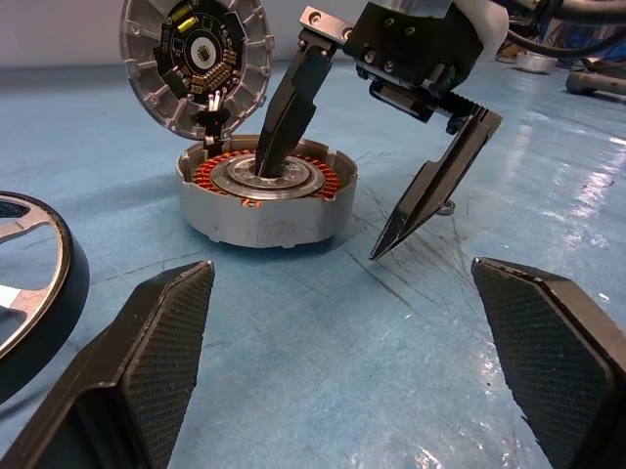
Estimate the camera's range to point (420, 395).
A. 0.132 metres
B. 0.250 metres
A. 0.132 metres
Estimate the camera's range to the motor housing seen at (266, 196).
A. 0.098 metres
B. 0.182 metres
B. 0.182 metres
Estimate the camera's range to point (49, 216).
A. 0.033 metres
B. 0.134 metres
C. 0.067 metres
B. 0.134 metres
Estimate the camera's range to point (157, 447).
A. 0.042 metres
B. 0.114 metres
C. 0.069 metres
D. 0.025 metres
C. 0.069 metres
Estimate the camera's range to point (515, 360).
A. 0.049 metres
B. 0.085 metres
B. 0.085 metres
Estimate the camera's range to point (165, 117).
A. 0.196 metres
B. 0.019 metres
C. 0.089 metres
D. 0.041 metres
A. 0.196 metres
